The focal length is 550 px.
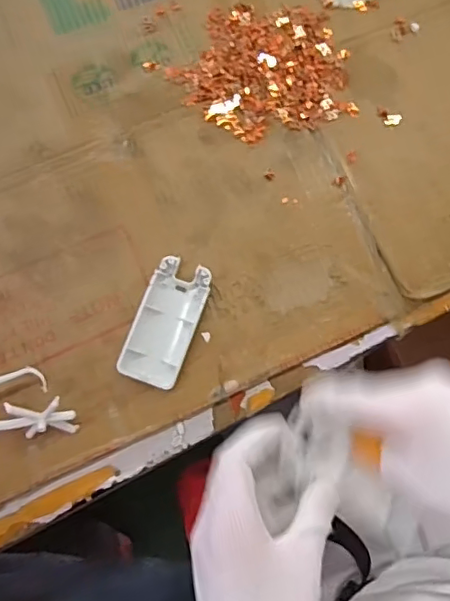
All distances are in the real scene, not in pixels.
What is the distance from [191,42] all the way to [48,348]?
0.934ft

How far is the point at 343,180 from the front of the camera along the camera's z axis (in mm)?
451

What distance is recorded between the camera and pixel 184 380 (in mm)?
437

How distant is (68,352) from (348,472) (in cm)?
22.5

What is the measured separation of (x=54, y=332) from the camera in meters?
0.45

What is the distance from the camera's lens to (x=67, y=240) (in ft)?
1.48

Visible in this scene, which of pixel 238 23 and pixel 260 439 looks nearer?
pixel 260 439

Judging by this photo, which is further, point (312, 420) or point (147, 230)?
point (147, 230)

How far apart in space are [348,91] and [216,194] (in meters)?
0.15

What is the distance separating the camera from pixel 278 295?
1.462 feet

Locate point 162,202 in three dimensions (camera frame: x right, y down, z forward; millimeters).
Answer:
(-51, -82, 454)

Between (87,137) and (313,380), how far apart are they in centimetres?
27.1

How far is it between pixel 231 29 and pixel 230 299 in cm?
23.8

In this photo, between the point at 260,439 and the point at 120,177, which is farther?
the point at 120,177

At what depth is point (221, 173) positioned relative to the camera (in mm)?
455

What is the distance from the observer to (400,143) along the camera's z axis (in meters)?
0.45

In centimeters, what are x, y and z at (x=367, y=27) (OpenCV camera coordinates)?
(12.8, -24.6, 46.5)

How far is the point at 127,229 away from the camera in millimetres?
453

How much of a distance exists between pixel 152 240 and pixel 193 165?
7.2cm

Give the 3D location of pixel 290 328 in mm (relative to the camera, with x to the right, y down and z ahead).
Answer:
(52, 21, 443)

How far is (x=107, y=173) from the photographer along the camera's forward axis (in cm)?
45.7
